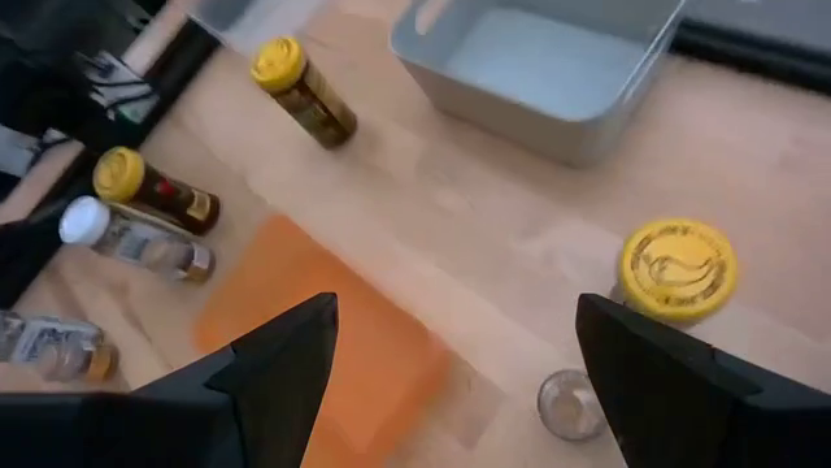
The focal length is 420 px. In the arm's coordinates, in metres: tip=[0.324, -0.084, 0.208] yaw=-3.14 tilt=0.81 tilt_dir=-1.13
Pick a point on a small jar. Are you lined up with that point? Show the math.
Small jar: at (569, 403)
Going straight down, the gripper lands at: (560, 362)
Offset right in the picture ≈ 0.009 m
Offset up in the picture ≈ -0.026 m
Picture right, in the arm's axes = (cos(yaw), sin(yaw)) = (cos(-3.14), sin(-3.14)) = (-1.000, -0.002)
Picture up, in the arm's axes = (-sin(yaw), cos(yaw)) = (0.002, -1.000)
Move = offset right * picture right + offset up * picture up = 0.009 * (-1.000, -0.002) + (-0.026) * (0.002, -1.000) = (-0.009, 0.026) m
Target = tip + move = (0.324, -0.084) + (-0.009, 0.026) = (0.315, -0.058) m
Distance to move = sqrt((-0.009)^2 + 0.026^2) = 0.028 m
Lined up (within 0.02 m)? 0.028 >= 0.02, so no
